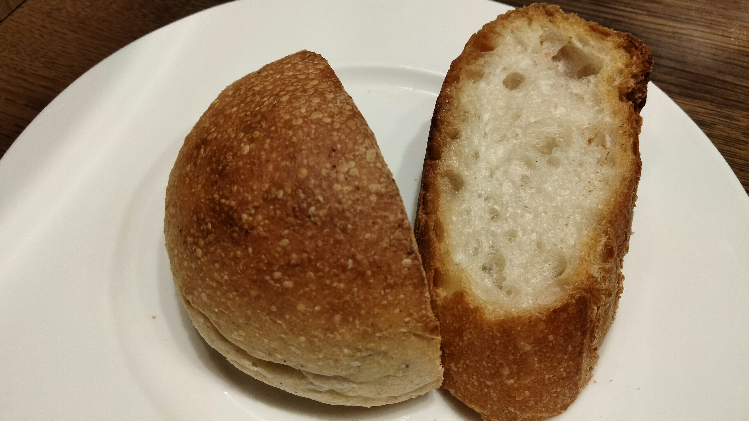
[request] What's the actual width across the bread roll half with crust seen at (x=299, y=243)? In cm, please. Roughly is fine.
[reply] 6 cm
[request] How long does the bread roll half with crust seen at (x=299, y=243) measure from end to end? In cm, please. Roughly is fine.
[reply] 9 cm
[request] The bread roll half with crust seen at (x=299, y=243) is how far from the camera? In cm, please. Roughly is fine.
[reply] 12 cm
